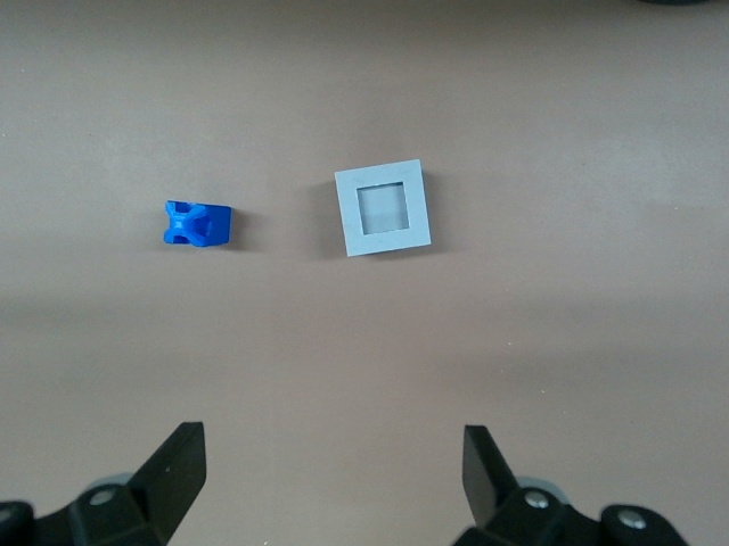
Please report the distance between the lens and the surface at [310, 180].
The distance between the lens and the surface at [310, 180] is 21.2 inches.
Let me know the depth of the surface at [300, 200].
The depth of the surface at [300, 200] is 21.3 inches.
the depth at the surface at [398, 313]?
The camera sees the surface at [398, 313] at a depth of 22.0 inches.
At what distance from the camera does the surface at [704, 448] appear?
The surface at [704, 448] lies at roughly 22.9 inches from the camera.
What's the camera's distance to the surface at [280, 390]?
The estimated depth of the surface at [280, 390] from the camera is 22.5 inches.
Check whether the distance from the camera to the surface at [685, 259] is below 9.2 inches. True or false?
false
What distance separates the surface at [300, 200] from the surface at [280, 390]?
The direct distance between the surface at [300, 200] and the surface at [280, 390] works out to 9.7 inches.
